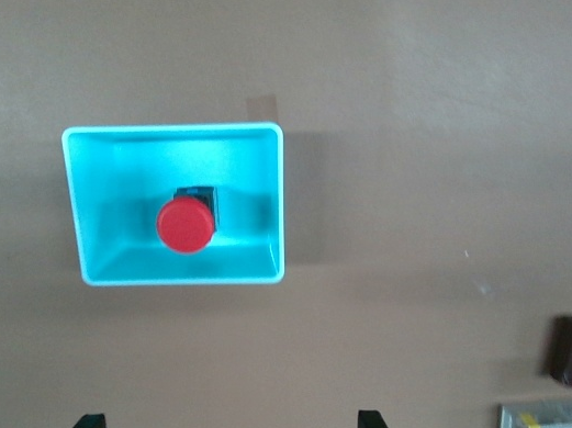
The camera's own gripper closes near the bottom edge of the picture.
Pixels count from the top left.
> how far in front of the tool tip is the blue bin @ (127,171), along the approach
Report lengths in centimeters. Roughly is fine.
19 centimeters
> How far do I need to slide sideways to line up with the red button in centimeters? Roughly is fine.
4 centimeters to the left
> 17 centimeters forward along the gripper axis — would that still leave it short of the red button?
no
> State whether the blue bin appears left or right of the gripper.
left
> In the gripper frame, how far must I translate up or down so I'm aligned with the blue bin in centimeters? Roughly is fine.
12 centimeters up
